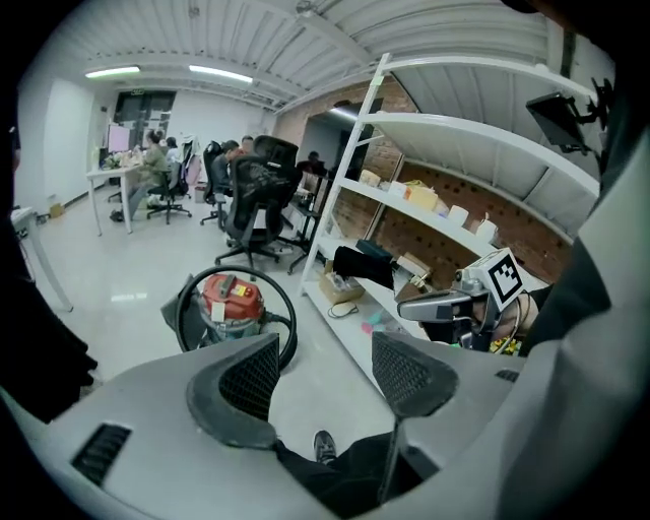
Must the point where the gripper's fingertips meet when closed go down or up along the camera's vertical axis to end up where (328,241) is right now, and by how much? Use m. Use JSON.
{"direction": "up", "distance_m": 0.184}

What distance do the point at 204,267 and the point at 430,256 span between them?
197.7 cm

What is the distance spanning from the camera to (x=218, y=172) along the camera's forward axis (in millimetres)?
1463

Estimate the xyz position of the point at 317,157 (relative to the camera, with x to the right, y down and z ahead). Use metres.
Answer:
(-0.085, -1.057, 1.434)

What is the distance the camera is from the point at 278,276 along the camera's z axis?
1.519 meters

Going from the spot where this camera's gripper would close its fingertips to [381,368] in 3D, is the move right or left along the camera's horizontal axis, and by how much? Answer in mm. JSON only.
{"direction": "right", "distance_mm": 26}

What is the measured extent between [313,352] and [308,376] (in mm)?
170

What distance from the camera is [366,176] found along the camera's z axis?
874mm

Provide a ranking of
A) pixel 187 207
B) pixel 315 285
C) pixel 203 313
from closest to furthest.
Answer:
pixel 203 313 → pixel 315 285 → pixel 187 207

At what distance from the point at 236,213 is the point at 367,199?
1255mm

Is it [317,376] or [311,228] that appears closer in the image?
[317,376]

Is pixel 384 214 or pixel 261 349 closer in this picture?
pixel 261 349

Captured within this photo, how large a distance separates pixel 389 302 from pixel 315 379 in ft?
2.118

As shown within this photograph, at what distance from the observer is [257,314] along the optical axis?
27.11 inches

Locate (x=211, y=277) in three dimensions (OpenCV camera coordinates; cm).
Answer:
(-55.4, 9.2, 64.7)

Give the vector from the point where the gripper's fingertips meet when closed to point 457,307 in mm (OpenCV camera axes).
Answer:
(176, 14, 60)

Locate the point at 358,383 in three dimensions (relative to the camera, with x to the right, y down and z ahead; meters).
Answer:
(0.212, 0.812, 0.830)

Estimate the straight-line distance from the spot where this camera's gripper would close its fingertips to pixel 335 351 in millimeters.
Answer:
1084

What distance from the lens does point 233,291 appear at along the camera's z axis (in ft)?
2.107

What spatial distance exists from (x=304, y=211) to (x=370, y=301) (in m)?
1.105

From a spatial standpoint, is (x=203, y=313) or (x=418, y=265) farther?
(x=418, y=265)

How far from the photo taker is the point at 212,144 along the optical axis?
1.414 meters

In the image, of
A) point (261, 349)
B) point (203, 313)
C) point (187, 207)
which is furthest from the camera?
point (187, 207)

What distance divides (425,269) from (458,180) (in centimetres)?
73.5

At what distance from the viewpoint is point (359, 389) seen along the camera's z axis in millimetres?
796

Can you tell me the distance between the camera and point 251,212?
1.113 metres

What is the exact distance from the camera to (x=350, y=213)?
5.650 ft
